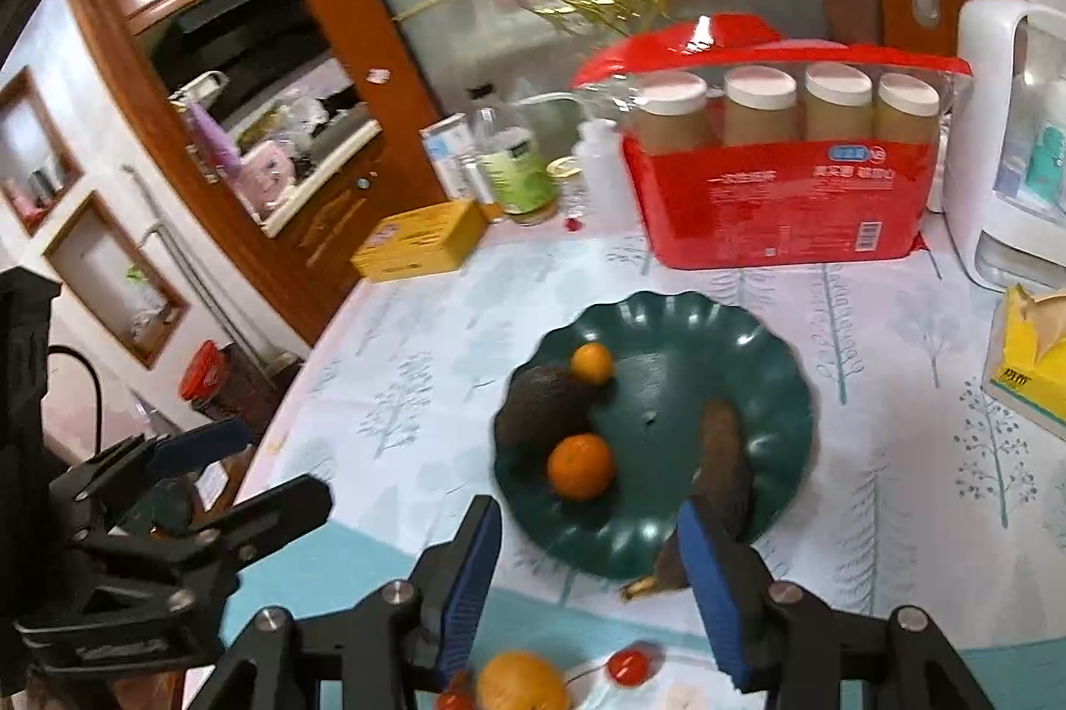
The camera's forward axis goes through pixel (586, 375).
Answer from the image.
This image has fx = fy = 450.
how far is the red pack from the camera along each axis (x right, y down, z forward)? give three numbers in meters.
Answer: 0.134, -0.182, 0.289
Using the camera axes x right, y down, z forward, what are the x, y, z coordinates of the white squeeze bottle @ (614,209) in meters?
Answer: 0.029, -0.205, 0.485
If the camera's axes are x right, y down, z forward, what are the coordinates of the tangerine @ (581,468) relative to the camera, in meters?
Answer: -0.005, 0.054, 0.301
